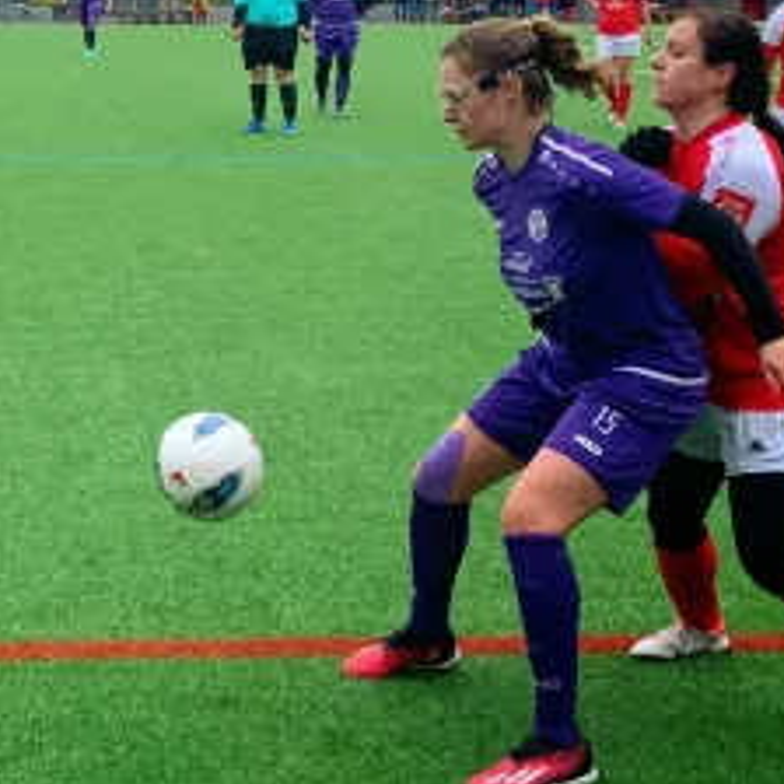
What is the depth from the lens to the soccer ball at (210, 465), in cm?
480.5
